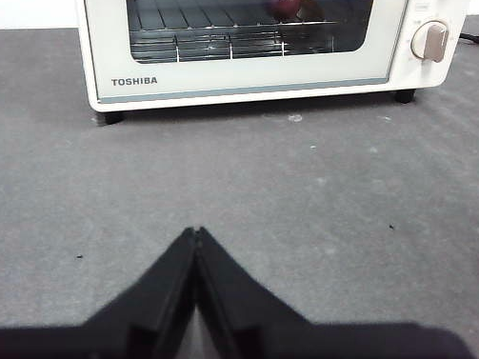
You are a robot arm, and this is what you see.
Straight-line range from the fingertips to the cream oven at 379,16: 0.358 m.
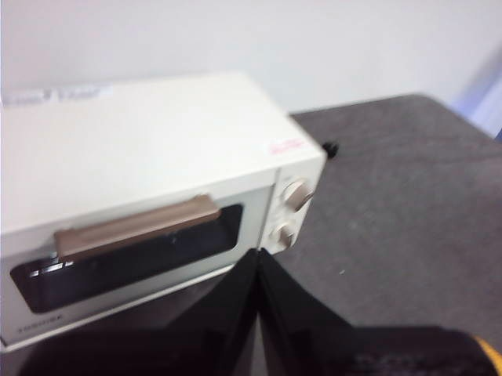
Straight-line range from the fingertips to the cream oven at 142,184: 0.229 m.
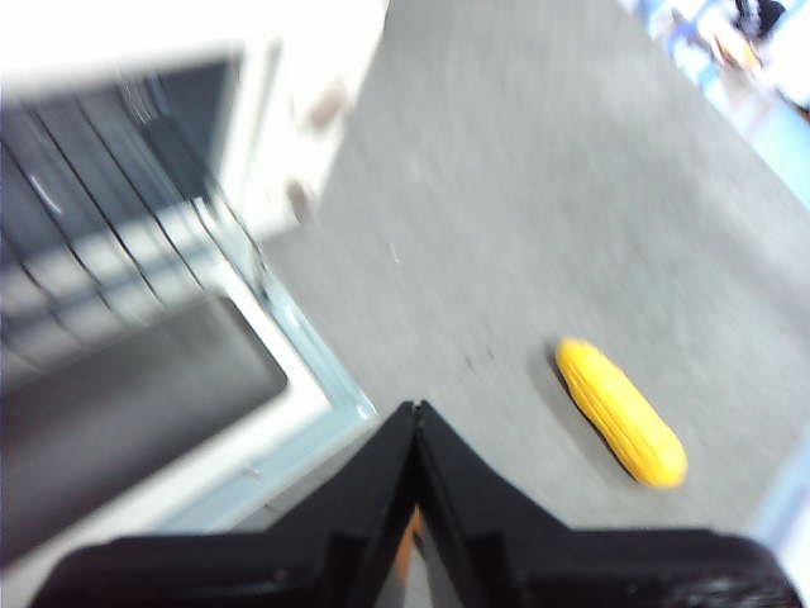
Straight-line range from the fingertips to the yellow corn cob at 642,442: 0.387 m.
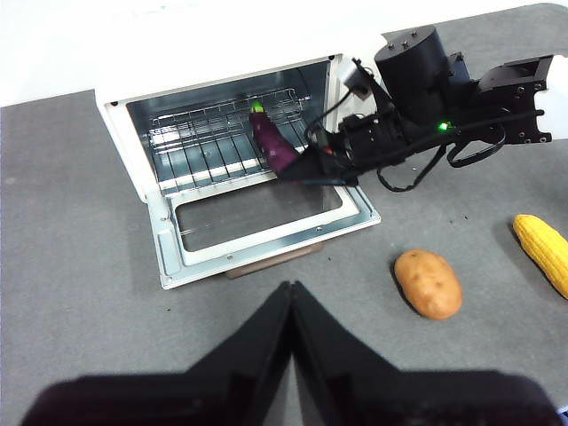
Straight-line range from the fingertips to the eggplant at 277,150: 0.442 m.
